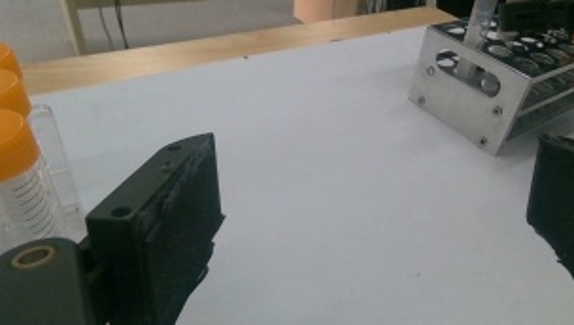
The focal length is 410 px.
Looking through the camera, point (554, 21) is about 27.5 cm away.
Measured from the camera, point (408, 46) is 47.9 cm away.
In camera coordinates, point (450, 237) has a depth of 25.4 cm.
Relative to the camera, point (365, 127) sits at a depth of 34.3 cm.
Looking at point (493, 142) and point (295, 16), the camera sits closer to point (493, 142).
The distance between the lens and point (482, 176) is 30.2 cm.
